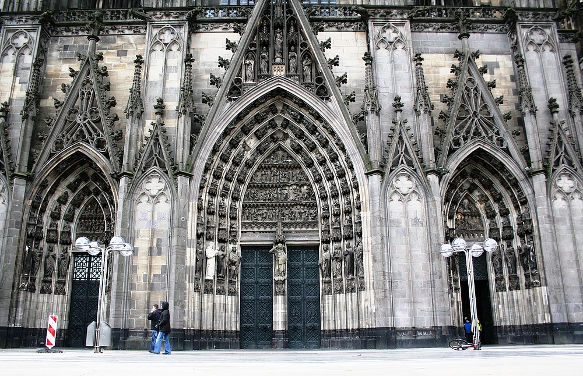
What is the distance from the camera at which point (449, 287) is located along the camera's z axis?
1734cm

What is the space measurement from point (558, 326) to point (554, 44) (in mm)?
10460

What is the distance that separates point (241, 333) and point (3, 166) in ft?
32.5

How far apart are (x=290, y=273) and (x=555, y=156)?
10118 millimetres

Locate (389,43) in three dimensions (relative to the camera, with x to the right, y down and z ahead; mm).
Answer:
(3622, -5341, 18875)

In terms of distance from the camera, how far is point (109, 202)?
1845 centimetres

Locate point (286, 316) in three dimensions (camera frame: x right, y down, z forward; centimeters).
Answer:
(-17, 450, 1791)

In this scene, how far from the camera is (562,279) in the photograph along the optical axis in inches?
654

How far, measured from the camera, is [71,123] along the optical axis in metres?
18.2

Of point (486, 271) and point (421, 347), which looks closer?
point (421, 347)

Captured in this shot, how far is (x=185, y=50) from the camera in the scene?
1872cm

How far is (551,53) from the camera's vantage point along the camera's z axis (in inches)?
762

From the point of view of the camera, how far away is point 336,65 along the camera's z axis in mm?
18859

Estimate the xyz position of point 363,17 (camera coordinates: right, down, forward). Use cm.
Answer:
(271, -644, 1928)

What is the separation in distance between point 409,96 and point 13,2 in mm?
15644

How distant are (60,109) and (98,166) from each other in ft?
8.40

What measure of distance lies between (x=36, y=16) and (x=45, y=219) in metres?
7.90

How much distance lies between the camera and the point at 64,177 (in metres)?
18.4

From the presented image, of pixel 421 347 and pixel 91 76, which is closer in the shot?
pixel 421 347

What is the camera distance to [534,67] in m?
19.1
